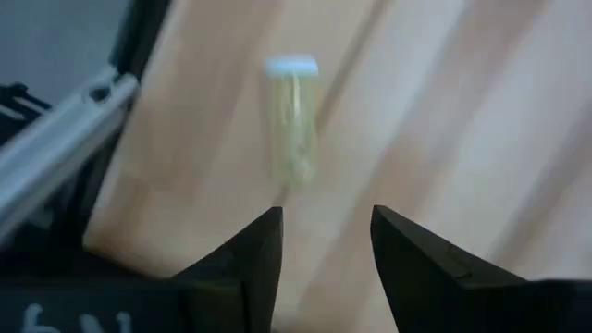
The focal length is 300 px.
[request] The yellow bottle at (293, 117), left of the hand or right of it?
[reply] That's left.
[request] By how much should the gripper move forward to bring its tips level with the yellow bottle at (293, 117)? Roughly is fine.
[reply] About 3 in along the axis.
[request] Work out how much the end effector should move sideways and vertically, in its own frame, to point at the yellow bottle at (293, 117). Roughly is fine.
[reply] Move 1 in left and 1 in up.
